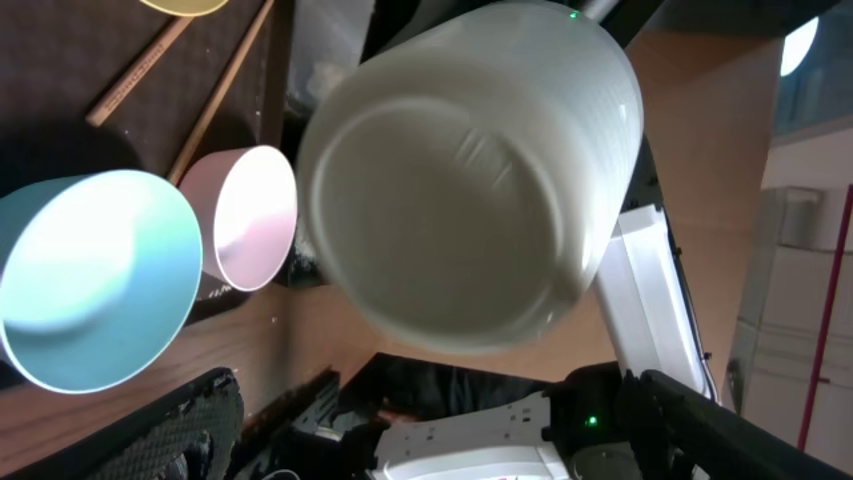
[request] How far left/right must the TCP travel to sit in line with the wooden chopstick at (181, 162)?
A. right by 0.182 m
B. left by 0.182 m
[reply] B
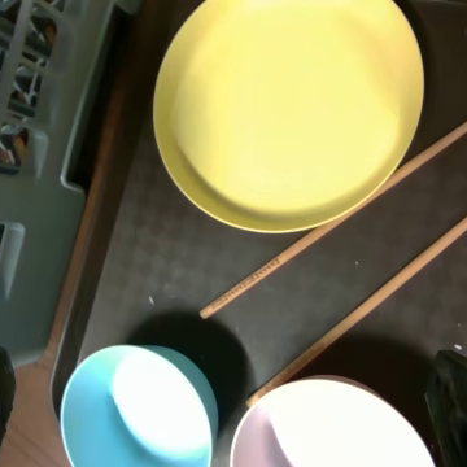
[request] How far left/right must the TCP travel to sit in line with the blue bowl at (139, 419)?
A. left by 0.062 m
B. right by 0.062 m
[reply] A
